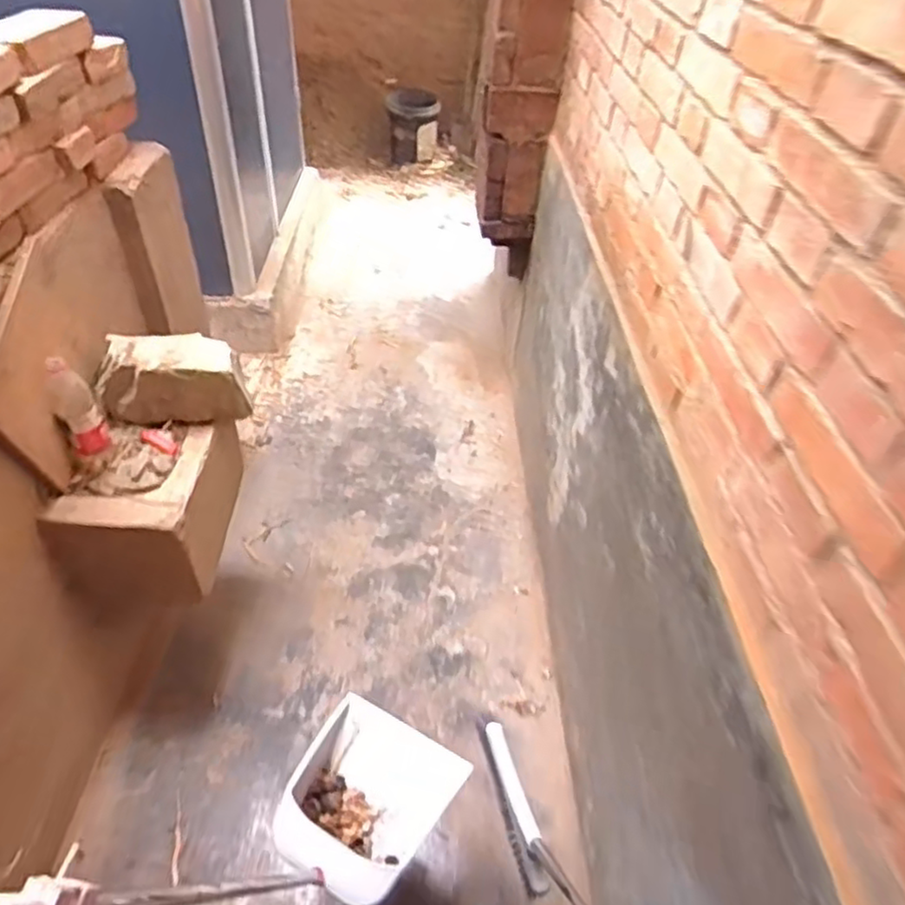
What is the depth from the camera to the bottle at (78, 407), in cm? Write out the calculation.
Edges: (53, 357), (96, 455)
Physical size across the line of sight ≈ 19.3 cm
Size in pixels = √((96 - 53)² + (455 - 357)²) = 107 px
Focal length ≈ 670 px
Depth = focal length × physical size / size in pixels = 670 × 19.3 / 107 = 120.9 cm
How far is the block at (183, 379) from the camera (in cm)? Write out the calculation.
Edges: (94, 384), (245, 382)
Physical size across the line of sight ≈ 30.4 cm
Size in pixels = √((245 - 94)² + (384 - 382)²) = 151 px
Depth = focal length × physical size / size in pixels = 670 × 30.4 / 151 = 134.9 cm
